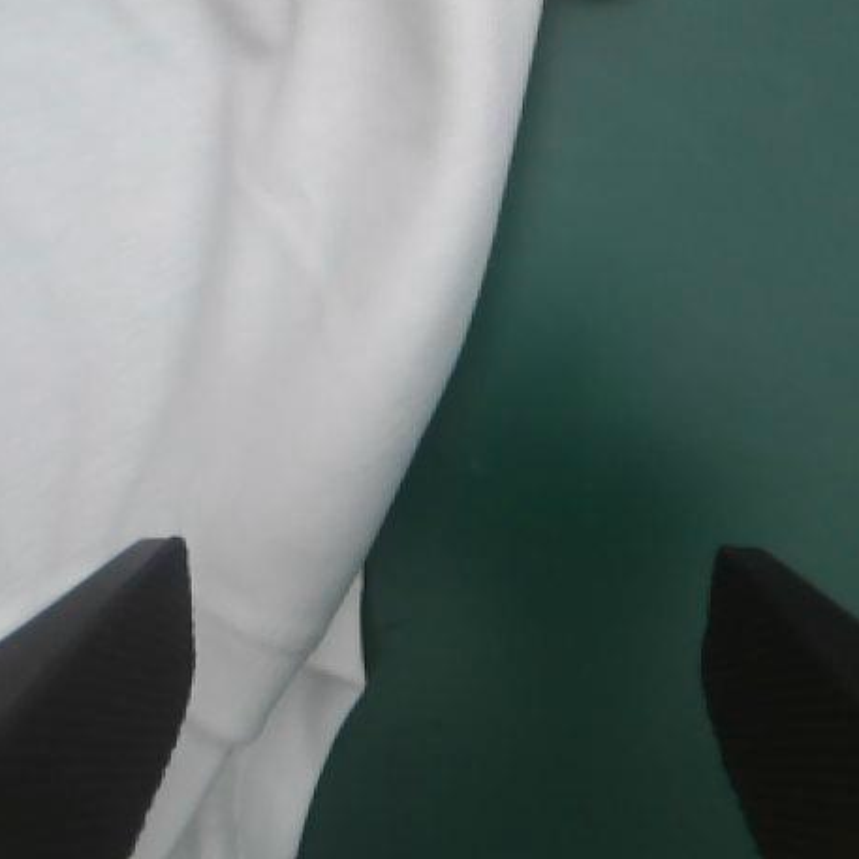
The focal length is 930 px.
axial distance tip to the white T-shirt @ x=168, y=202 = 10 centimetres
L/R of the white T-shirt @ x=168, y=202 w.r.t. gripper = Left
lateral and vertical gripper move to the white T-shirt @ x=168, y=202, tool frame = 6 centimetres left, then 3 centimetres up
